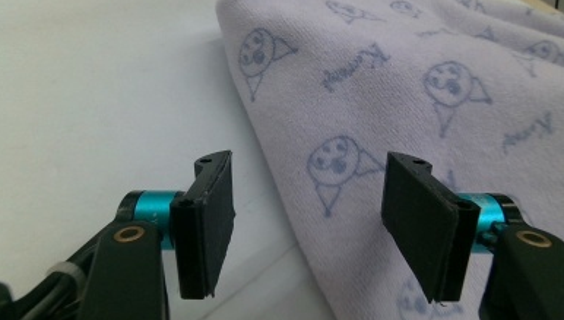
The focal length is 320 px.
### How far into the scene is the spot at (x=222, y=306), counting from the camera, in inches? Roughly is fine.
approx. 4 inches

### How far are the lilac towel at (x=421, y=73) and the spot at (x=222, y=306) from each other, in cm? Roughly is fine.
approx. 11 centimeters

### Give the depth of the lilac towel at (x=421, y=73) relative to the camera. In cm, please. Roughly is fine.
approx. 13 centimeters

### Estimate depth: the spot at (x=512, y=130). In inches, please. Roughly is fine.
approx. 5 inches

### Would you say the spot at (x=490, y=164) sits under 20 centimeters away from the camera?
yes

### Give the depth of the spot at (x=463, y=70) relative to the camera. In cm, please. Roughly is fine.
approx. 14 centimeters

